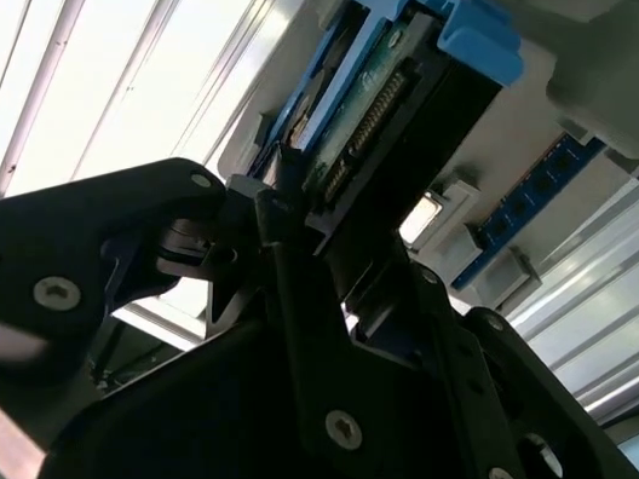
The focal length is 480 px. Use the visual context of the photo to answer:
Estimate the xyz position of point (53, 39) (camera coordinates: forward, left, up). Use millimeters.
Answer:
(245, 143, 108)

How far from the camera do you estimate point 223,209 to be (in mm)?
111

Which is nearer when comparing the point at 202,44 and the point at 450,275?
the point at 202,44

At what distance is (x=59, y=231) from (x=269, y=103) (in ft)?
0.620

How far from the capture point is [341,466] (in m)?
0.061

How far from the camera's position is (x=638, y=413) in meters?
0.393

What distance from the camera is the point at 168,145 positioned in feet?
0.917

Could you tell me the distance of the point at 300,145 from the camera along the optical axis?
162mm

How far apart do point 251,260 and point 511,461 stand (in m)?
0.066

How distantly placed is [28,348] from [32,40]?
9.88 inches

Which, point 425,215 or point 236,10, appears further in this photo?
point 425,215

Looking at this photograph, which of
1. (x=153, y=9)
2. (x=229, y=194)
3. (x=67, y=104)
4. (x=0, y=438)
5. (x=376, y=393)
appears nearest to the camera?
(x=0, y=438)

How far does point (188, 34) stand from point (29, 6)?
84 millimetres

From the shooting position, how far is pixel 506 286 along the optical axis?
301 millimetres

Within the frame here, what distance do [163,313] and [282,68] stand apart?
0.670ft

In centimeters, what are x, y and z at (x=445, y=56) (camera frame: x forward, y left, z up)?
(10.0, -2.6, 3.8)

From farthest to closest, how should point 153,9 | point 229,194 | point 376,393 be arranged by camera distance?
point 153,9 → point 229,194 → point 376,393

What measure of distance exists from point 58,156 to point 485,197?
258 mm

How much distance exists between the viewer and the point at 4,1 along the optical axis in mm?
235

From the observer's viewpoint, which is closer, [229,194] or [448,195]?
[229,194]

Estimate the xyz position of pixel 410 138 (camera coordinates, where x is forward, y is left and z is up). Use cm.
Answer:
(10.6, -2.0, 2.2)

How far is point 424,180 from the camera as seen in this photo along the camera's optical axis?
0.111 m

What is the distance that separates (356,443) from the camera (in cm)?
6.5
